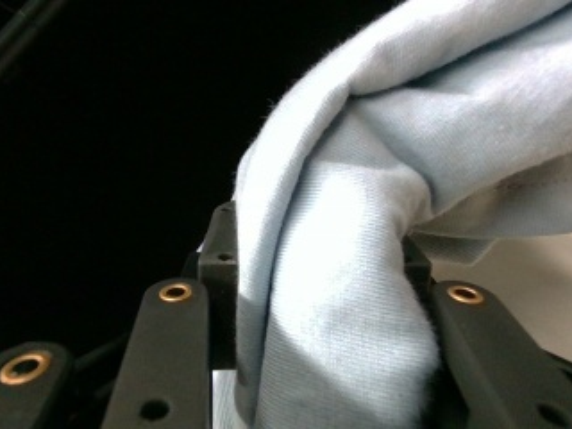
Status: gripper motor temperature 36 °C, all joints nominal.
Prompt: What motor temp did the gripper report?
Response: 36 °C

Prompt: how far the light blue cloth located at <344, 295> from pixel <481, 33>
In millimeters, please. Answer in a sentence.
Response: Going straight from the light blue cloth located at <344, 295> to pixel <481, 33> covers 57 mm.

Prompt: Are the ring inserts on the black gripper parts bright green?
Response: No, the rings are a brass or gold colour.

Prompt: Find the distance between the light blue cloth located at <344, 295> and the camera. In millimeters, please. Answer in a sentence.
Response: Seen from the camera, the light blue cloth located at <344, 295> lies at a depth of 66 mm.

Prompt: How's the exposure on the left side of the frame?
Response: Very dark, almost black

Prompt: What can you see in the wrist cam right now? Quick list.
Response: Pale blue cloth, black gripper fingers, brass-coloured inserts

